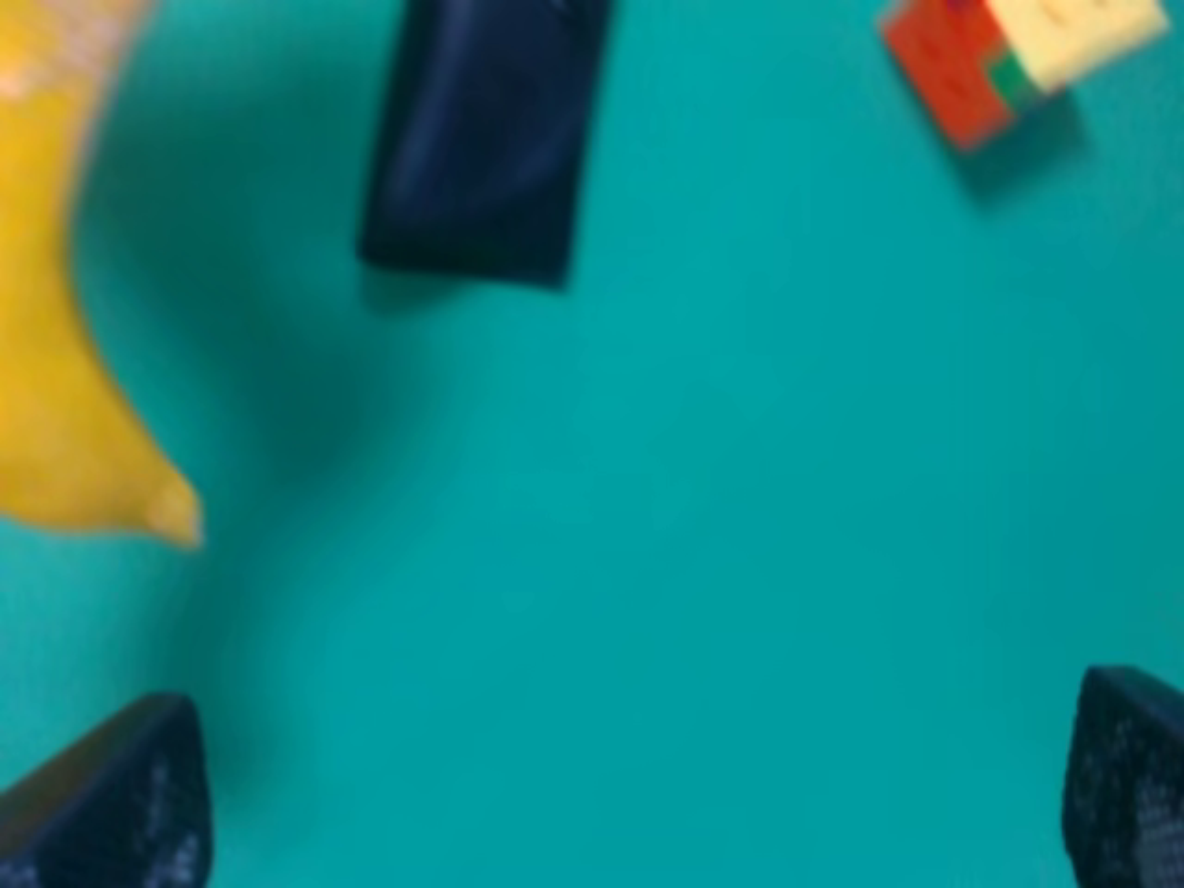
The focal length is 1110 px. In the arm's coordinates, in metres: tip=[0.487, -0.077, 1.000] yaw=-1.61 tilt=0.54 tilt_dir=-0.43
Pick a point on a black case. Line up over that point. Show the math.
Black case: pixel (485, 139)
Spot straight below the gripper: (428, 627)
Offset right in the image ≈ 0.012 m
Offset up in the image ≈ 0.148 m
Image right, in the arm's axes = (cos(yaw), sin(yaw)) = (cos(-1.61), sin(-1.61)) = (-0.039, -0.999)
Image up, in the arm's axes = (-sin(yaw), cos(yaw)) = (0.999, -0.039)
Move = offset right × image right + offset up × image up = 0.012 × (-0.039, -0.999) + 0.148 × (0.999, -0.039) = (0.147, -0.018) m
New position = tip + move = (0.487, -0.077) + (0.147, -0.018) = (0.634, -0.095) m
Length of the move = √(0.147² + (-0.018)²) = 0.148 m
Already lined up (within 0.02 m)? 0.148 ≥ 0.02, so no
